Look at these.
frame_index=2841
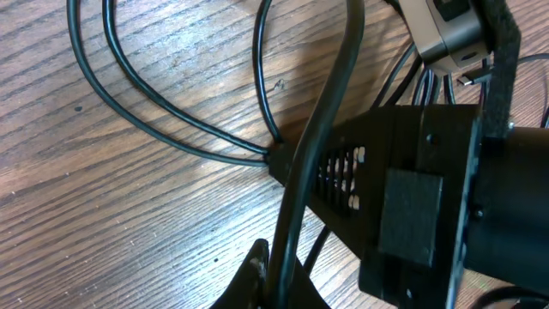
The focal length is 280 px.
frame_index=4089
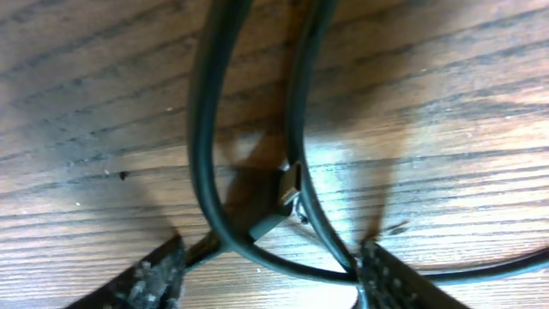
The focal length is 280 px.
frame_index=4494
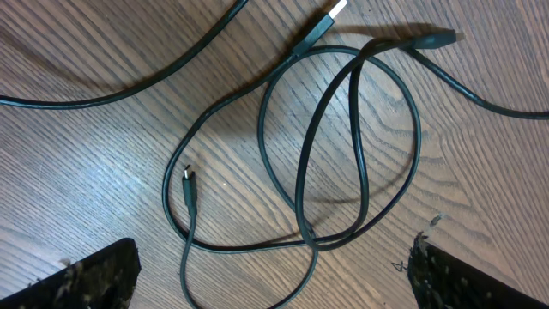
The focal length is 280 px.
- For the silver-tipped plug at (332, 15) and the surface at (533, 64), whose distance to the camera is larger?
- the surface at (533, 64)
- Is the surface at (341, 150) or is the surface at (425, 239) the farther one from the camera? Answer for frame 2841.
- the surface at (341, 150)
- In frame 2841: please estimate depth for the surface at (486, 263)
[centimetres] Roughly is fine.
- 9 cm
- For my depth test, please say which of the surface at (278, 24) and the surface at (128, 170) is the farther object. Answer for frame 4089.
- the surface at (128, 170)
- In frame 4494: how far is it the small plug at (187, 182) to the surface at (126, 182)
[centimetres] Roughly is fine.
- 5 cm
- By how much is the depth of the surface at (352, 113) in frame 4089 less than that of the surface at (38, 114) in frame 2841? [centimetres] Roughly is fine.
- 7 cm
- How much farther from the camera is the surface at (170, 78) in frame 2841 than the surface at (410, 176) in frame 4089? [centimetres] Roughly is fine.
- 8 cm
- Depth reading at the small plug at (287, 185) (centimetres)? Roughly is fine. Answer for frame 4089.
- 7 cm
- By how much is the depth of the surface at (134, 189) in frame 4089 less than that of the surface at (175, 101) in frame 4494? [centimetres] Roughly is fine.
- 11 cm
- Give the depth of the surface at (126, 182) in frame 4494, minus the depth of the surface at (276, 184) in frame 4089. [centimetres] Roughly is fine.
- 13 cm
